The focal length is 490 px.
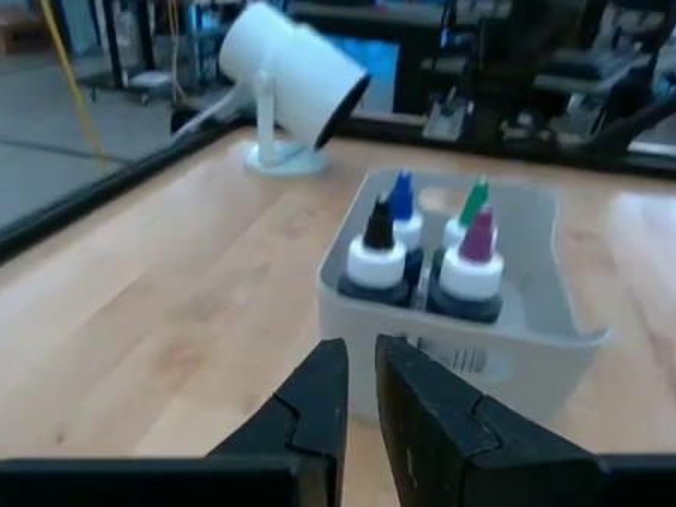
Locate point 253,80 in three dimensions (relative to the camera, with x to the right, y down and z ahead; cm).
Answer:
(-9.5, -19.3, 54.1)

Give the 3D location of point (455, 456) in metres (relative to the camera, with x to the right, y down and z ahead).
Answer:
(0.015, 0.026, 0.061)

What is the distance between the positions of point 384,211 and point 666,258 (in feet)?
1.23

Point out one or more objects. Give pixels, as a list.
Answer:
- tray [535,327]

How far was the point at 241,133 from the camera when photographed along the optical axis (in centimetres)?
72.8

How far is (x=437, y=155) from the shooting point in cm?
69.9

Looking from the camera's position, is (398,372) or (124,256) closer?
(398,372)

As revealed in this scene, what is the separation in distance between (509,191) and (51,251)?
383mm

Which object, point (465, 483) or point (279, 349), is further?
point (279, 349)

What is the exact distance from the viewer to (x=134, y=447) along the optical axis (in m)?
0.25

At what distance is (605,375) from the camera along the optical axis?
1.064 ft

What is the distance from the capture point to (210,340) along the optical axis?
32.5 centimetres

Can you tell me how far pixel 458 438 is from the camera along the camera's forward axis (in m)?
0.06

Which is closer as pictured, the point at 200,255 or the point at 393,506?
the point at 393,506

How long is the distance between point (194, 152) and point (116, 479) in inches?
25.77

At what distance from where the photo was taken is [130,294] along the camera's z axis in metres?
0.36

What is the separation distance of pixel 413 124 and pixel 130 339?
0.58m

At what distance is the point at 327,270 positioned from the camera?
268 millimetres
